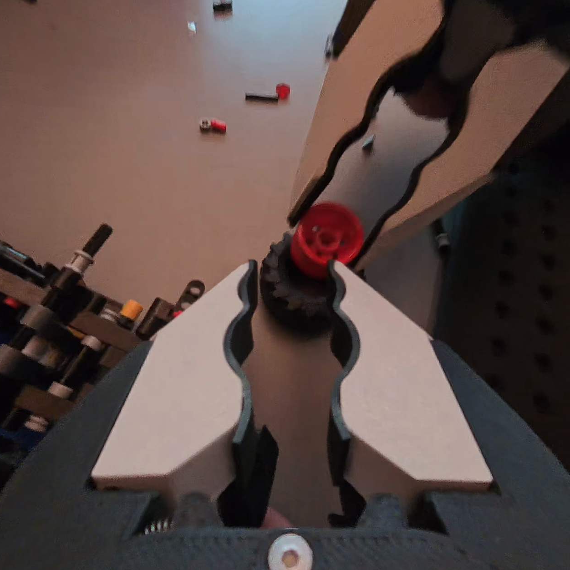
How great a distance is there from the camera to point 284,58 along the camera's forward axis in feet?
0.99

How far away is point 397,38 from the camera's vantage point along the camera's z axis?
0.14 metres

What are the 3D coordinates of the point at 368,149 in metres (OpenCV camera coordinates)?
(0.061, -0.095, 0.266)

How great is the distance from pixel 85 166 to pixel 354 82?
0.577 ft

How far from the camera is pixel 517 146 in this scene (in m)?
0.14

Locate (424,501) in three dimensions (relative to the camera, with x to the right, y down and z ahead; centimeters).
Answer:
(2.4, 3.7, 5.9)

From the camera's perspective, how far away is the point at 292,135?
26.5cm

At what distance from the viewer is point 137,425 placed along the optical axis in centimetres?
7.1

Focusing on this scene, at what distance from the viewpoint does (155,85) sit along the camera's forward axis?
27.4 centimetres

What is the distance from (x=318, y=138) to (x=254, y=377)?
116 mm

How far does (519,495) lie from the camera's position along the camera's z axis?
2.26 inches

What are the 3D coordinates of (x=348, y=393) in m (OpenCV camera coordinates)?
(0.014, 0.024, 0.077)

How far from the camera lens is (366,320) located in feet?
0.33

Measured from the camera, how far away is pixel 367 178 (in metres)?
0.25
